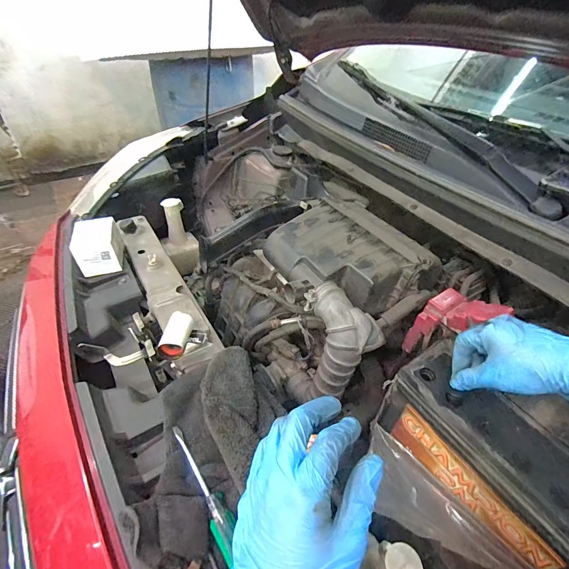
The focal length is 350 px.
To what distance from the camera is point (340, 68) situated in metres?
1.068

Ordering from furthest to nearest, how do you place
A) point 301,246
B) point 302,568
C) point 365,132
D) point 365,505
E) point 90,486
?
point 365,132 > point 301,246 > point 90,486 > point 365,505 > point 302,568

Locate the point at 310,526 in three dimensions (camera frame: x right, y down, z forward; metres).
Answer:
(0.017, 0.157, 0.223)

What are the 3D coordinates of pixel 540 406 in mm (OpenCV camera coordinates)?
(312, 149, 420)

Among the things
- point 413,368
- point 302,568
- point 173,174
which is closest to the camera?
point 302,568

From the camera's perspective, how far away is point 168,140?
1023mm

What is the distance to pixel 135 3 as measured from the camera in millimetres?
2009

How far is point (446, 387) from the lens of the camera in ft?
1.382

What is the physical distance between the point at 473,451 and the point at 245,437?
0.259 meters

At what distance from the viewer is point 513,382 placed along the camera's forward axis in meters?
0.359

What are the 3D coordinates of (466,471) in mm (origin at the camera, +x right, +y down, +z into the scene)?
(214, 221, 407)

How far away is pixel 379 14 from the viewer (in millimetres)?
635

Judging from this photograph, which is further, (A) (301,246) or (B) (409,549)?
(A) (301,246)

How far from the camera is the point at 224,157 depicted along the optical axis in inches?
43.78

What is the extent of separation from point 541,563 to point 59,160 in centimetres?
295.2

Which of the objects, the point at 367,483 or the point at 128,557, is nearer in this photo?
the point at 367,483

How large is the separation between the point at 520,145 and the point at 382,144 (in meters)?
0.240

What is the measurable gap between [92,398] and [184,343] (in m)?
0.134

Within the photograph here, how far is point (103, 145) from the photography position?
248.3 centimetres

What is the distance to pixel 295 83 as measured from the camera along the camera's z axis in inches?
41.75

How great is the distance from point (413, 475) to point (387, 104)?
79.3cm

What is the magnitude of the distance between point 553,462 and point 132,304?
0.648m

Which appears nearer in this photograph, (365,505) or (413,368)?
(365,505)
